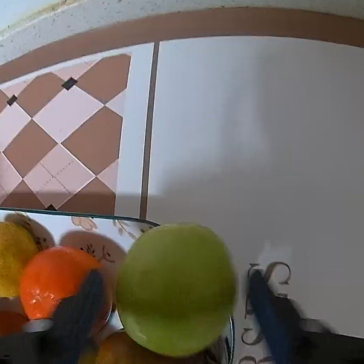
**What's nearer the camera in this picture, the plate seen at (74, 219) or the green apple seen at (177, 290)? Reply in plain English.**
The green apple sits closer.

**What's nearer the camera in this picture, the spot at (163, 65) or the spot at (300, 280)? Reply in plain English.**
The spot at (300, 280) sits closer.

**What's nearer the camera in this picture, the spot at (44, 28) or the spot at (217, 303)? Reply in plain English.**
The spot at (217, 303) sits closer.

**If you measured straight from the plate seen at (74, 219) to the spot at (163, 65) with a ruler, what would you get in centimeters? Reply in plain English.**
About 13.6 centimeters.

